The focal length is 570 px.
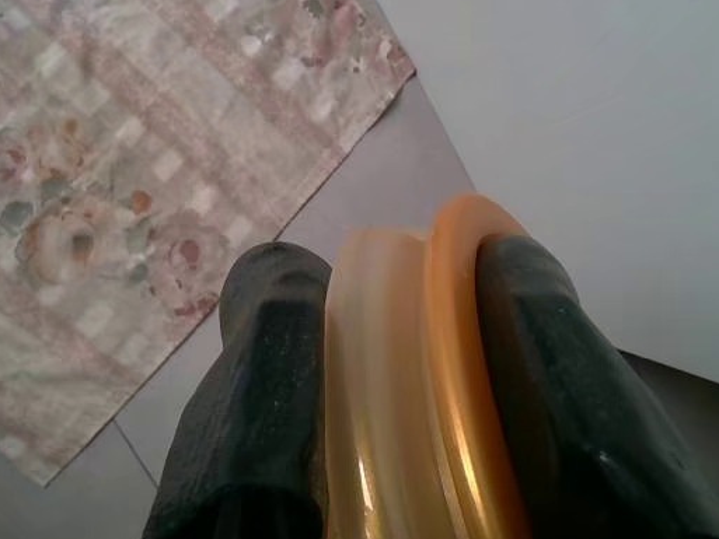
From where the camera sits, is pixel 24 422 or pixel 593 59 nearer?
pixel 593 59

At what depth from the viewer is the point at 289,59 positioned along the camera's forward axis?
24.47 inches

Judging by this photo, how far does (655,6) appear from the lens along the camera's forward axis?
0.304 meters

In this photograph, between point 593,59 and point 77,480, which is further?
point 77,480

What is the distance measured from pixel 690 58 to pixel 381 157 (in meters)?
0.385

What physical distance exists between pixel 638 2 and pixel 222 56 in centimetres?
43.4

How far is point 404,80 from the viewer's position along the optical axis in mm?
649

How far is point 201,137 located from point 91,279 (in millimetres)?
192

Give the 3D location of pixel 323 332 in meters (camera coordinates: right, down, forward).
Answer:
(-0.005, 0.008, 0.074)

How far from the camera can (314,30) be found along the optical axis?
0.623m

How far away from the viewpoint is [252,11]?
0.608 metres

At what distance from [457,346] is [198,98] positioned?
601 millimetres

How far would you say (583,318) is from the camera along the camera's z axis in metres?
0.068

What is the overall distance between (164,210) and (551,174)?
400mm

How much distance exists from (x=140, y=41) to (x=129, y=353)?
33.8 cm

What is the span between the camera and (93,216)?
601 mm

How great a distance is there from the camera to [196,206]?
24.44 inches

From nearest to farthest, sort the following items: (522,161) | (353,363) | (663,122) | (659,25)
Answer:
(353,363) → (659,25) → (663,122) → (522,161)

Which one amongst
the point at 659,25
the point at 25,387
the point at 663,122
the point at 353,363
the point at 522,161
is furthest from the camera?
the point at 25,387

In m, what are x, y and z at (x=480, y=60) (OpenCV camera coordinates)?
(0.109, -0.190, 0.507)

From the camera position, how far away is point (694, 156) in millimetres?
341

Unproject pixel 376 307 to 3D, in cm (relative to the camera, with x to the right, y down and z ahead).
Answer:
(0.2, 0.5, 8.0)
